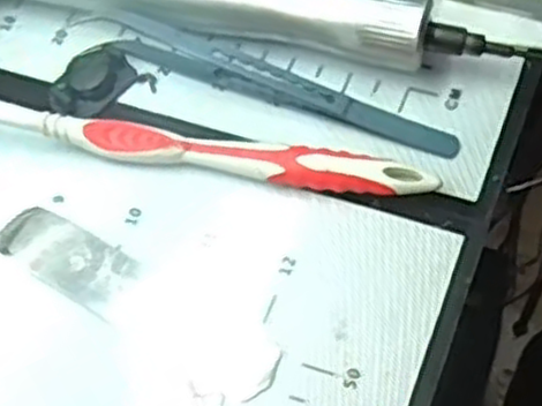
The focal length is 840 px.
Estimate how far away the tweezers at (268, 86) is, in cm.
27.0
